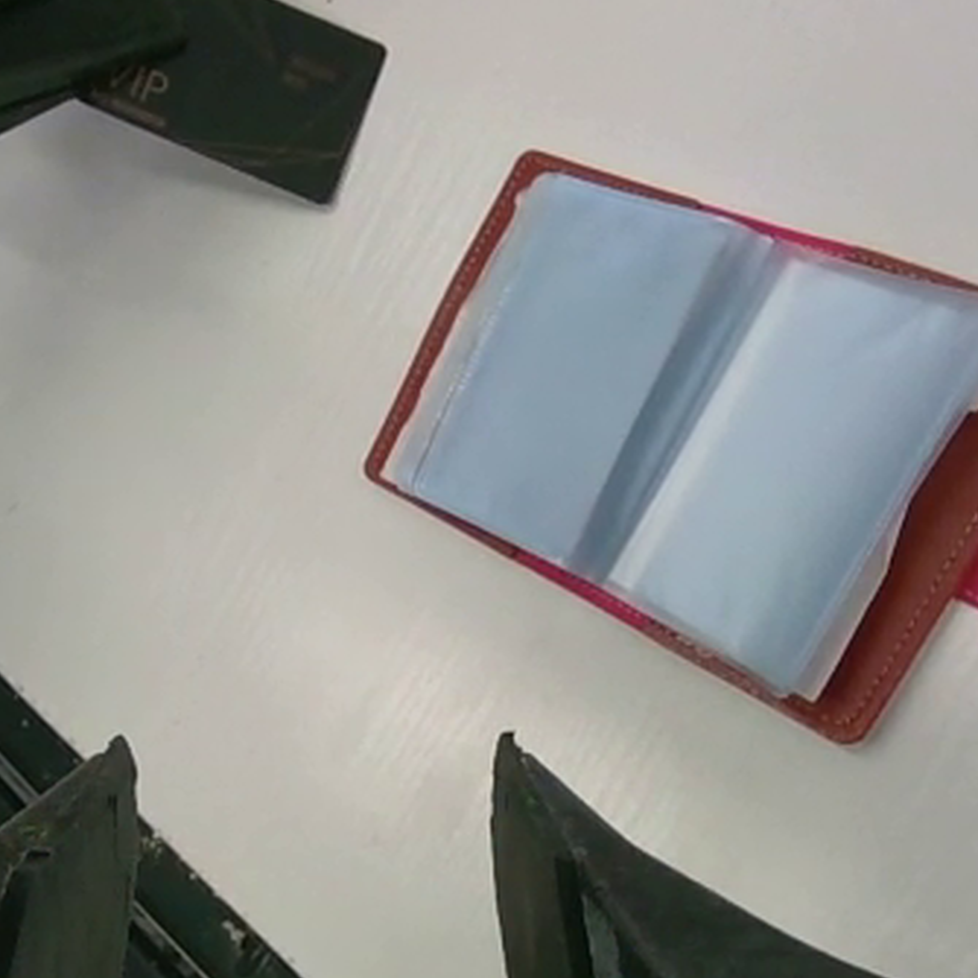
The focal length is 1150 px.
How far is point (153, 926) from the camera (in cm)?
37.7
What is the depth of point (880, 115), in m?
0.275
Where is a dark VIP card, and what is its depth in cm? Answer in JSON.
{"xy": [270, 86], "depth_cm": 36.2}
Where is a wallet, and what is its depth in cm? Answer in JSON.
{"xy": [763, 436], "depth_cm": 26.9}
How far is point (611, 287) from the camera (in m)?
0.296
